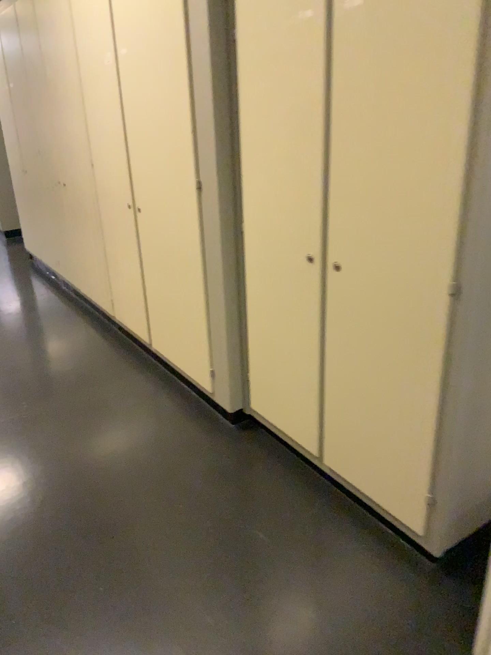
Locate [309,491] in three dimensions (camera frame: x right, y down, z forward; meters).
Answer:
(0.26, 0.68, 2.15)

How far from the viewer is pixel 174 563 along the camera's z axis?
185 cm

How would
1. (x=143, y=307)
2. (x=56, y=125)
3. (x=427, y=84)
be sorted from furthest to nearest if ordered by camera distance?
(x=56, y=125) → (x=143, y=307) → (x=427, y=84)

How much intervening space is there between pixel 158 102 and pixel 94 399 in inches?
60.3

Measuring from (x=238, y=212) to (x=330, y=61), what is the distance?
2.37ft

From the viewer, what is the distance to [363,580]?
1.74 m

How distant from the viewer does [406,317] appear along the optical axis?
1590 millimetres

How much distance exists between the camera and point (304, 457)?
7.56 ft

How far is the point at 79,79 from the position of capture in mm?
3100

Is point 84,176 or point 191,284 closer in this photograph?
point 191,284

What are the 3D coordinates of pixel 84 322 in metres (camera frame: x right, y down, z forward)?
(-1.17, 0.02, 3.98)

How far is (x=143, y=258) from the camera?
300 centimetres

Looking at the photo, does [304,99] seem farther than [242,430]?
No

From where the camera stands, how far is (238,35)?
1.91 metres

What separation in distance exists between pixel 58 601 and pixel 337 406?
3.67ft

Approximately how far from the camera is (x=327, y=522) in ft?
6.52

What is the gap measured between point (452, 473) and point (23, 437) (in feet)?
6.34

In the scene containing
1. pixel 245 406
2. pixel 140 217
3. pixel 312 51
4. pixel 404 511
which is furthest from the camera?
pixel 140 217

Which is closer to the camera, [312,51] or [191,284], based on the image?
[312,51]

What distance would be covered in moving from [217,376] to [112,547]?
35.3 inches

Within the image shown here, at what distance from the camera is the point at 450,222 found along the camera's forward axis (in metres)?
1.39

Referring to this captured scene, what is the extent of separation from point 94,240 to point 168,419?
153cm

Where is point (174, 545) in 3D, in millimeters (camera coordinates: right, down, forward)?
(-249, 795, 1922)
